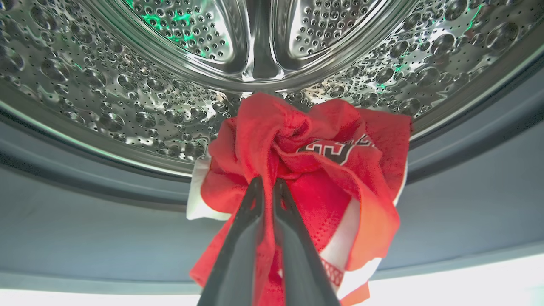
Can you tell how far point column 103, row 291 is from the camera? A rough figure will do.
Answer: 13 cm
